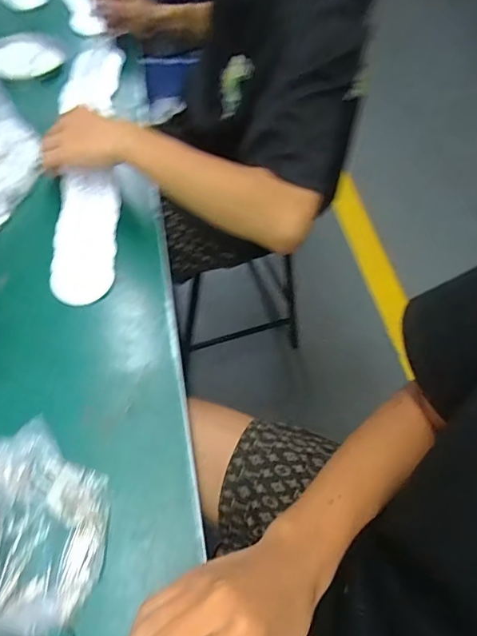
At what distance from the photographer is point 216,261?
91.9 centimetres

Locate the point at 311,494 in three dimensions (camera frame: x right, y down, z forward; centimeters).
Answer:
(5.8, 14.8, 36.8)

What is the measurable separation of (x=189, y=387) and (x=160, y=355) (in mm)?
797

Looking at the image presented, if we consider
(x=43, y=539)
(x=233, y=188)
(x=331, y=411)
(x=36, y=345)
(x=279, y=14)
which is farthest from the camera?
(x=331, y=411)

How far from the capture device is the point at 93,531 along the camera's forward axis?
0.356 meters

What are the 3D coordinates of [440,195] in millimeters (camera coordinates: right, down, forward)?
(519, -306, 1258)

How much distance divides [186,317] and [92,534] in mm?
928

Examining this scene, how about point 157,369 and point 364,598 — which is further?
point 157,369

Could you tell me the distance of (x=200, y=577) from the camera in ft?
0.926

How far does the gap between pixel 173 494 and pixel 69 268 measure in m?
0.282

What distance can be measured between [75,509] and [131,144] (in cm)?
38.8

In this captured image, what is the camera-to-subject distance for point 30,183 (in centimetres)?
58.9

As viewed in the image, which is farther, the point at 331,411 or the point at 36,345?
the point at 331,411

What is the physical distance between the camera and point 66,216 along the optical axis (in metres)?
0.550

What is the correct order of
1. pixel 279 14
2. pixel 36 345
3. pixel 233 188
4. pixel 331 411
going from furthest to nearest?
pixel 331 411 > pixel 279 14 > pixel 233 188 > pixel 36 345

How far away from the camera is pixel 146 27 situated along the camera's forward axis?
33.25 inches

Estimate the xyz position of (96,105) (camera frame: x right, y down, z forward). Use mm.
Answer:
(-218, -313, 706)

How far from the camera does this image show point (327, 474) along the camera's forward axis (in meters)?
0.388

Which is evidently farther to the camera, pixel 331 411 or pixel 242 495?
pixel 331 411

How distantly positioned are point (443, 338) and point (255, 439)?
28.6cm

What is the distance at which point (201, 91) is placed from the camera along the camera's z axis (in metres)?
0.736

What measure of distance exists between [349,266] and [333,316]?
6.32 inches

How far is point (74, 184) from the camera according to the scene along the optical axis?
0.580 metres
